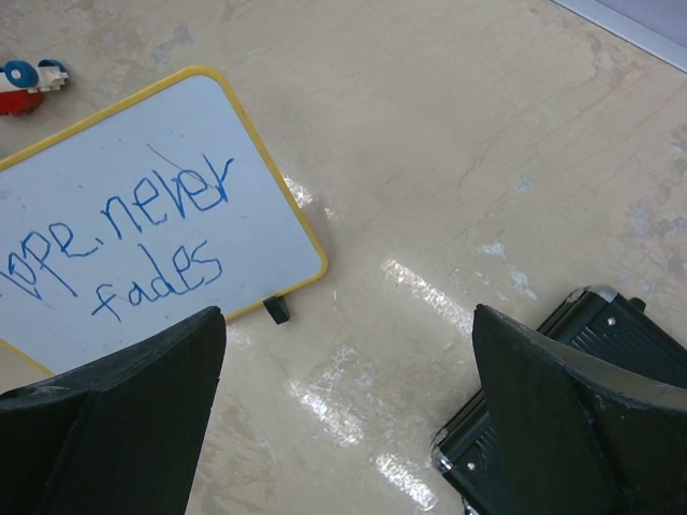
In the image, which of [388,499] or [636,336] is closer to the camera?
[636,336]

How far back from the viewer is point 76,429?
0.215 ft

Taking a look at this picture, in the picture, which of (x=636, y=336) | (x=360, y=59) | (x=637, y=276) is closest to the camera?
(x=636, y=336)

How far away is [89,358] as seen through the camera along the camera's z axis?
41.0 centimetres

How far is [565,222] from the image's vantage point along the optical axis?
0.403 m

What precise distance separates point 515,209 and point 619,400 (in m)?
0.365

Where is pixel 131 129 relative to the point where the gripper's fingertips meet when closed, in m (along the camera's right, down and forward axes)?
(-0.152, -0.112, 0.142)

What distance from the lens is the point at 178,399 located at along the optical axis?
0.346 feet

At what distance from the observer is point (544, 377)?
9.7 centimetres

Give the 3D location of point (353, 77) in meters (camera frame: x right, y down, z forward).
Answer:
(0.002, -0.200, 0.451)

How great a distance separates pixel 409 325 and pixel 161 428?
331 mm

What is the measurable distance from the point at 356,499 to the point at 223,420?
152 mm

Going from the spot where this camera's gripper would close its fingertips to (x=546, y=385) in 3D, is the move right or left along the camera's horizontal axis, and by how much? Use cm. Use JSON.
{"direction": "right", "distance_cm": 4.6}

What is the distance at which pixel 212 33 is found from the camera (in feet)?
1.581

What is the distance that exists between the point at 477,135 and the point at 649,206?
175 millimetres

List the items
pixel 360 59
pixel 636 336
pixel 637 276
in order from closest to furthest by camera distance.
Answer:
1. pixel 636 336
2. pixel 637 276
3. pixel 360 59

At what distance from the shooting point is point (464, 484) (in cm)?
33.0

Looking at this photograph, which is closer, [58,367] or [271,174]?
[271,174]

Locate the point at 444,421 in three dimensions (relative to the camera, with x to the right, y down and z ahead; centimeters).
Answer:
(8.7, 14.8, 39.5)

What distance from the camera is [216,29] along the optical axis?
482mm

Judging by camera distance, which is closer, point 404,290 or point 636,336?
point 636,336

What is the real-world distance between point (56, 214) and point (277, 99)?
0.811 ft

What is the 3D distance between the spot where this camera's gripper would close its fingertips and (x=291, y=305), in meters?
0.287

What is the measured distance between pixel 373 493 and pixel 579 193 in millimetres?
347

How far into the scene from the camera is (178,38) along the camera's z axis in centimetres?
48.7

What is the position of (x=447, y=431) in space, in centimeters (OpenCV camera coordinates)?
(8.2, 14.4, 36.2)

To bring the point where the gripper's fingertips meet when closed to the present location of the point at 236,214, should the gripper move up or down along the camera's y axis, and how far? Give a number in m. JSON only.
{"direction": "up", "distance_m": 0.059}
